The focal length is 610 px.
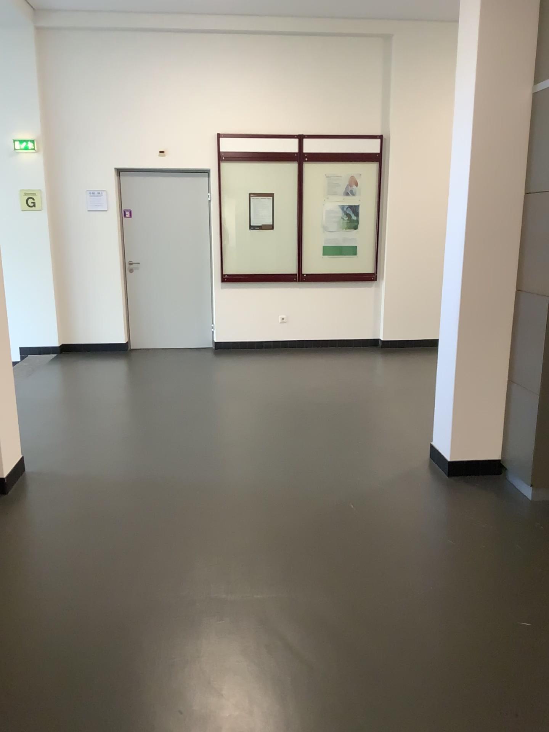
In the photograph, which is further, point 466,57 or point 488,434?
point 488,434

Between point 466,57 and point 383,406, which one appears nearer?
point 466,57

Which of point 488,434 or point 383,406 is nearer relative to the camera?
point 488,434

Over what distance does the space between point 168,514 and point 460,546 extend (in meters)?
1.41

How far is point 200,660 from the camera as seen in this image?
2051mm

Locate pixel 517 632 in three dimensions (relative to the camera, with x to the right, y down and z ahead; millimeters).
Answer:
(876, 971, 2207)

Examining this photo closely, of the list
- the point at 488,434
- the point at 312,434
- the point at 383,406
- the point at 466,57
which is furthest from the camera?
the point at 383,406

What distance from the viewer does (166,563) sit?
2631 mm

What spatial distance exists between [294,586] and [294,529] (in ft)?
1.56

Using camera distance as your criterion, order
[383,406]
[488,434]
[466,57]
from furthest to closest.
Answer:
[383,406] > [488,434] > [466,57]

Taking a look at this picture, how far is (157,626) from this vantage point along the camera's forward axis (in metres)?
2.22

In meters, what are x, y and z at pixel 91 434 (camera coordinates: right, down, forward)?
(-1.27, 0.49, 4.20)

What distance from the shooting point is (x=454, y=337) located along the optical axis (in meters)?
3.38

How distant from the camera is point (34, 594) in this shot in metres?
2.42

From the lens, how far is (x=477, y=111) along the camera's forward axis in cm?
312

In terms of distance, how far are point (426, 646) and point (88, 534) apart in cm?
160

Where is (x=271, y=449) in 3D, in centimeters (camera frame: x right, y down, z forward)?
(-3, 55, 396)

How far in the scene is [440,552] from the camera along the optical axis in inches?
108

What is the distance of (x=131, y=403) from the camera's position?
16.1 feet

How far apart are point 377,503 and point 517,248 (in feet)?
5.13

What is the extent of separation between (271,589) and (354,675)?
554mm

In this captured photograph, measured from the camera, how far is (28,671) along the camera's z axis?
201 centimetres

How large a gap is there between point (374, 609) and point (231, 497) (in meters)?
1.14
